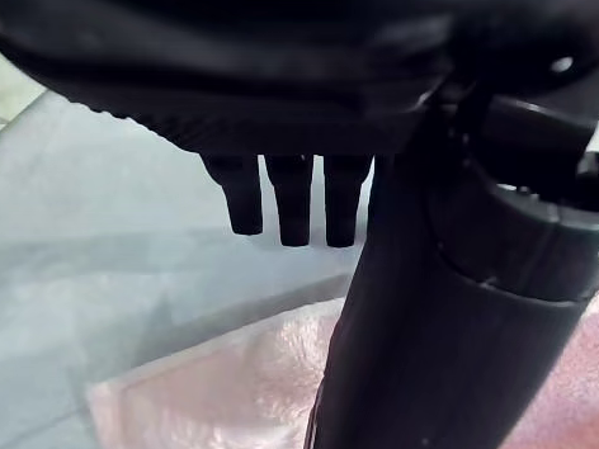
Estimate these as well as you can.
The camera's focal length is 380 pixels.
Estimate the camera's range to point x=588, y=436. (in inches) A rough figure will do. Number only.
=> 6
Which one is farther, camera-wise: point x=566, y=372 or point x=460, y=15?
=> point x=566, y=372
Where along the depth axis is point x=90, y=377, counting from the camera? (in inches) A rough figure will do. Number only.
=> 12
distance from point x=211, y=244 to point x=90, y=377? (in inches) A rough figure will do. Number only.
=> 5
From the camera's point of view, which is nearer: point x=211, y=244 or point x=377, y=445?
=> point x=377, y=445
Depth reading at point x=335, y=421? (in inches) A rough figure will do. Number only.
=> 3
